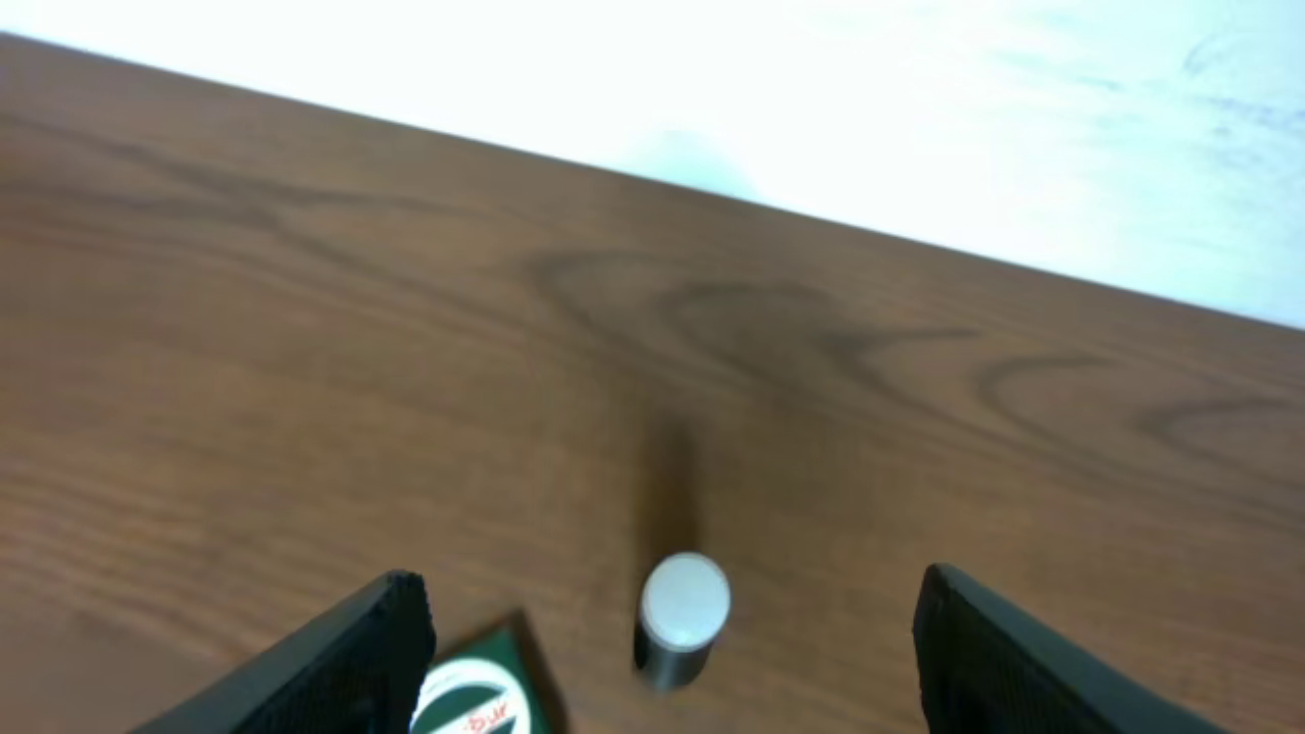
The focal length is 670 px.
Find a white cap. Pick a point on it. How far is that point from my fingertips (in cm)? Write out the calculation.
Where the fingertips would meet: pixel (651, 603), depth ≈ 9.5 cm
White cap: pixel (686, 590), depth ≈ 22.9 cm
Forward = object depth − fingertip depth = 22.9 − 9.5 = 13.4 cm
Right of the fingertips ≈ 1.1 cm
Down from the fingertips ≈ 4.3 cm
Total distance = √(forward² + right² + down²) = √(13.4² + 1.1² + 4.3²) = 14.1 cm
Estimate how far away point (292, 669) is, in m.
0.07
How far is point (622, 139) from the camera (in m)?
0.44
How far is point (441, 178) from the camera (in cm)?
45.4
